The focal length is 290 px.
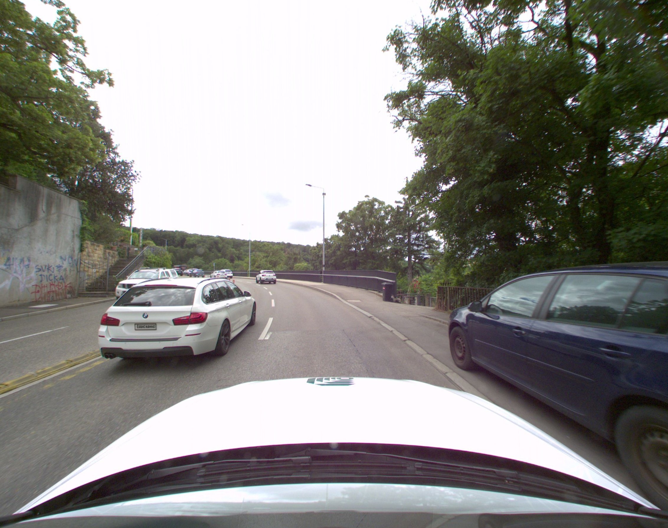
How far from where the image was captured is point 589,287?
2.53 meters

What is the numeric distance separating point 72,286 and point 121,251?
1008 cm

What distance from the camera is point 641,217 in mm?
4440

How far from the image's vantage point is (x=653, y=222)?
4.24 m

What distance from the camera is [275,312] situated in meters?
10.6

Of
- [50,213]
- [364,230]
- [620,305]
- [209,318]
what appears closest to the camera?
[620,305]

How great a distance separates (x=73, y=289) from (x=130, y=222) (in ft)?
60.9

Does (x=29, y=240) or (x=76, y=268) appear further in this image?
(x=76, y=268)

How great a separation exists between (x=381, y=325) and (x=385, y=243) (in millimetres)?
21395

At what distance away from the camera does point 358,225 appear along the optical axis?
29.8 metres

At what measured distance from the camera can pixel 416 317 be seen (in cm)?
898

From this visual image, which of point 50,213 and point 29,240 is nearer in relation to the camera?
point 29,240

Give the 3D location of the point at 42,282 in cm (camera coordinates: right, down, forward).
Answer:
(-1361, 86, 1294)

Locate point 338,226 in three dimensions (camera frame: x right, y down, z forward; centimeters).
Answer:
(40, -384, 2966)

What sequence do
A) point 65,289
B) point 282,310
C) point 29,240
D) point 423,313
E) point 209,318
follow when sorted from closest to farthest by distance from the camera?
point 209,318 < point 423,313 < point 282,310 < point 29,240 < point 65,289

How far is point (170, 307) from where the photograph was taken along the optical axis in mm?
3888

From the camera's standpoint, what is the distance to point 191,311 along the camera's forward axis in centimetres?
421

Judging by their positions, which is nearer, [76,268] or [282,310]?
[282,310]

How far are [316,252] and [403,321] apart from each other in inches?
1165

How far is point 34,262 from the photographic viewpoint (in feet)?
41.1

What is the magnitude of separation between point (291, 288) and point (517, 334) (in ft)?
73.1

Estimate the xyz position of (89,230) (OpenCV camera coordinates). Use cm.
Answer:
(-1364, -184, 1561)

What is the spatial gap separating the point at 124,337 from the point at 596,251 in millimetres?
8014
